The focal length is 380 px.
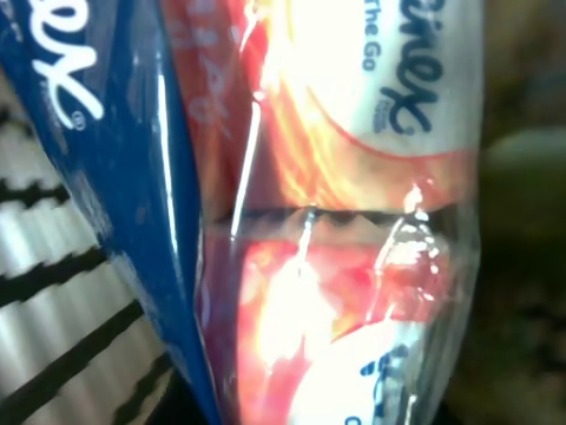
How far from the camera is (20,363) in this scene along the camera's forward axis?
0.455ft

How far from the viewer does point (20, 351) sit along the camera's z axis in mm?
140

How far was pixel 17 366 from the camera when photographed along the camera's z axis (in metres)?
0.137

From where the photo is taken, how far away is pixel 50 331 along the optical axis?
5.94 inches
